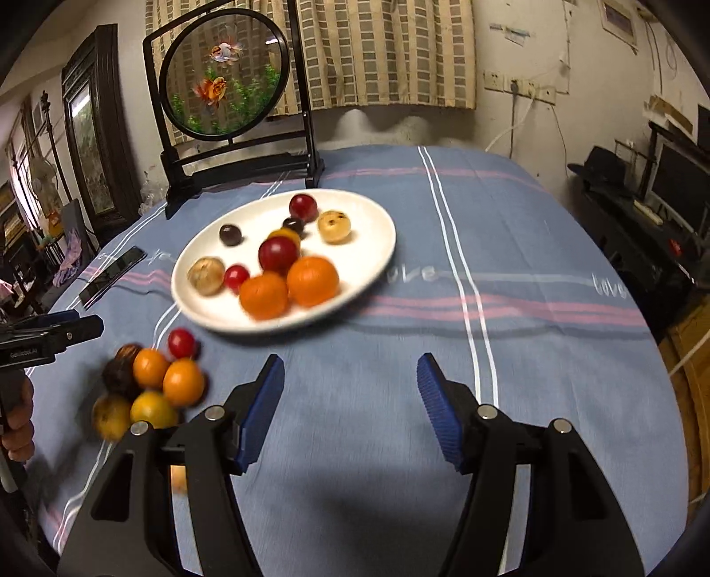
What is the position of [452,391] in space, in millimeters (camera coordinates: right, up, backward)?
(35, -35, -85)

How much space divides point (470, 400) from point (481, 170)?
48.7 cm

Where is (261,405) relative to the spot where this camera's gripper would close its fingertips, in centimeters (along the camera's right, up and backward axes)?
(-3.2, -0.3, 4.6)

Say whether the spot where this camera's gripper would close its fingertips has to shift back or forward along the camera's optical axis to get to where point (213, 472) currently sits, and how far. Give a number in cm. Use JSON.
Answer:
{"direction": "back", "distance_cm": 8.0}

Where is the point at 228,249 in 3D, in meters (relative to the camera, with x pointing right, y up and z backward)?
(-0.162, 0.054, -0.333)

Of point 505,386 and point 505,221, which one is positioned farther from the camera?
point 505,221

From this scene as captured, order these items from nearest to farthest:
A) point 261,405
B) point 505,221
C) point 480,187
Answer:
point 261,405 → point 505,221 → point 480,187

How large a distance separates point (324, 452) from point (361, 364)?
0.235 ft

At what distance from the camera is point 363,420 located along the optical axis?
165 mm

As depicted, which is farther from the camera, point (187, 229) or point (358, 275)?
point (187, 229)

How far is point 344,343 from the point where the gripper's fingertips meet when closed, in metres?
0.08

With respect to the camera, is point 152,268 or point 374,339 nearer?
point 374,339

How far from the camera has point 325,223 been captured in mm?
294

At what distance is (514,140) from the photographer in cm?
86.6

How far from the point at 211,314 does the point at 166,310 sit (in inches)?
3.08

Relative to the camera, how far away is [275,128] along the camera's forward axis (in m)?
1.02

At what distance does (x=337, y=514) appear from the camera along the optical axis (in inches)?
4.70

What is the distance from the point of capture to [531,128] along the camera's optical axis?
809mm

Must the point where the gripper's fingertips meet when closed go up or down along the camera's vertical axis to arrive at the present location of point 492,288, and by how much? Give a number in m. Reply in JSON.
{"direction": "up", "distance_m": 0.037}

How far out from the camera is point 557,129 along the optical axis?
76.8 cm

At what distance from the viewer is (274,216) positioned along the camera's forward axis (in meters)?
0.37

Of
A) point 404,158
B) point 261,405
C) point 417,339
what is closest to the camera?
point 261,405

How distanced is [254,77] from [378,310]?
1.594ft

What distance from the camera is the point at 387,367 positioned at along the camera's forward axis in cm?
19.3

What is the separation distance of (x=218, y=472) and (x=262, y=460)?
12.2 centimetres

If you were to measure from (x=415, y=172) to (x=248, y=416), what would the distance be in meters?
0.47

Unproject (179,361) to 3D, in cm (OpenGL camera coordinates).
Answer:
(-13.7, -5.7, -18.1)
